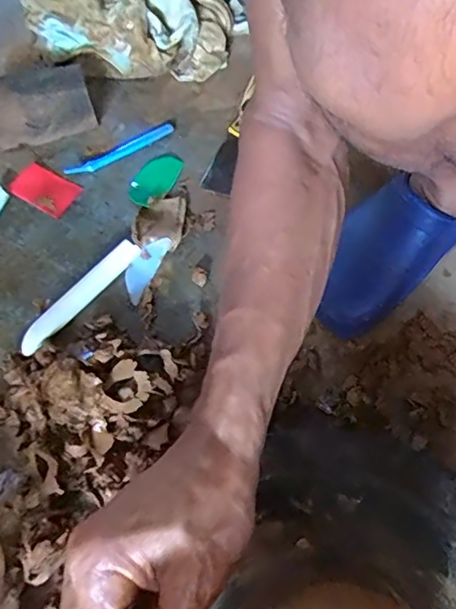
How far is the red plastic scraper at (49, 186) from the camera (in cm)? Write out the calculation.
Edge pixels: (16, 175), (71, 205)
Real size parallel to the image plane ≈ 7.1 cm
Size in the image = √((71 − 16)² + (205 − 175)²) = 63 px
Focal length ≈ 520 px
Depth = focal length × real size ÷ size in the image = 520 × 7.1 ÷ 63 = 58.6 cm
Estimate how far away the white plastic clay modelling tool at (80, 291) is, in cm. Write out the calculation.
Edge pixels: (20, 351), (137, 245)
Real size parallel to the image plane ≈ 15.9 cm
Size in the image = √((137 − 20)² + (351 − 245)²) = 158 px
Depth = focal length × real size ÷ size in the image = 520 × 15.9 ÷ 158 = 52.3 cm
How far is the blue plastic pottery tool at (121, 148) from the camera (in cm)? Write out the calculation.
Edge pixels: (66, 175), (174, 125)
Real size parallel to the image plane ≈ 13.9 cm
Size in the image = √((174 − 66)² + (175 − 125)²) = 119 px
Depth = focal length × real size ÷ size in the image = 520 × 13.9 ÷ 119 = 60.7 cm
